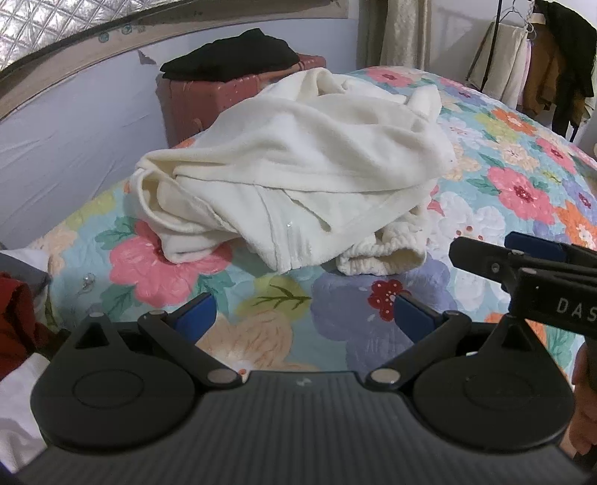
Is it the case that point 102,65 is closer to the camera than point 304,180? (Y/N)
N.

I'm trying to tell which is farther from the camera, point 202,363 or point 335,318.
Point 335,318.

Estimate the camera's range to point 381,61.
48.9 inches.

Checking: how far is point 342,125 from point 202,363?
10.9 inches.

